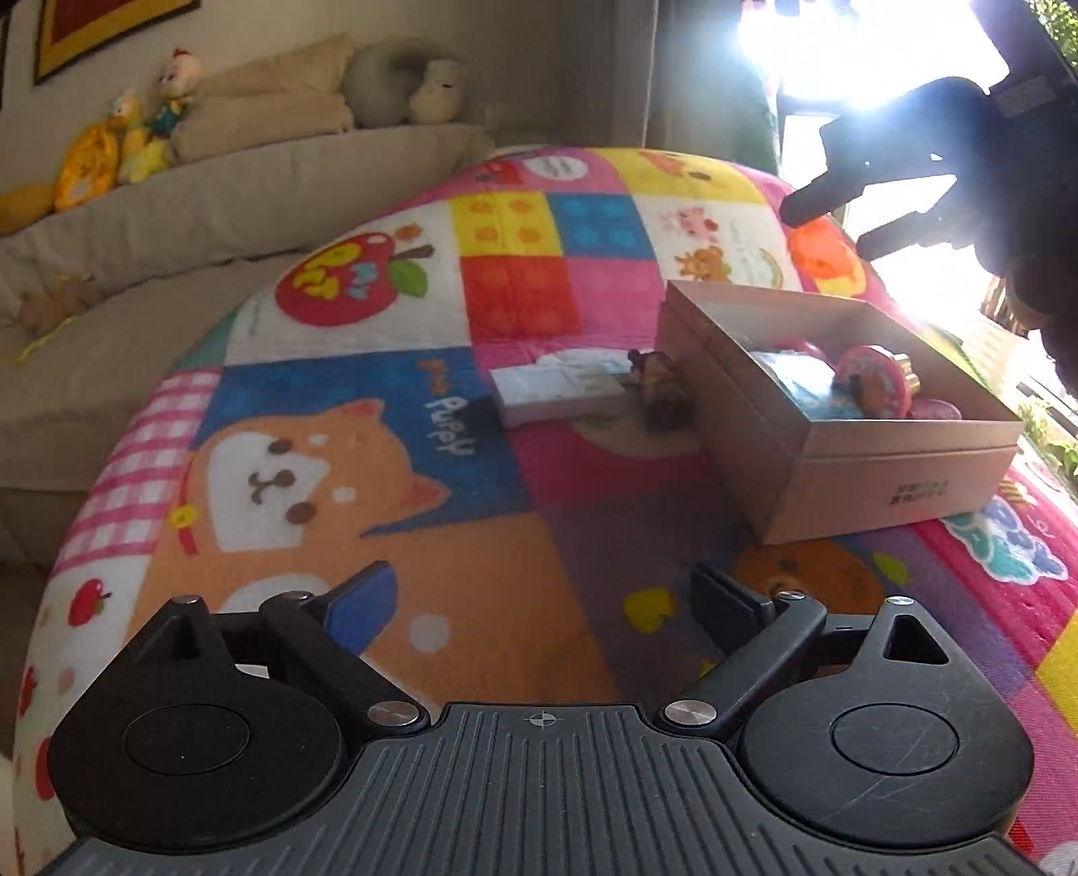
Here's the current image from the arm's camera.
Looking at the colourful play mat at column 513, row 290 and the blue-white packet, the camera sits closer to the blue-white packet.
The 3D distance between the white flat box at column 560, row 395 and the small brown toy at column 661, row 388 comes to 60 mm.
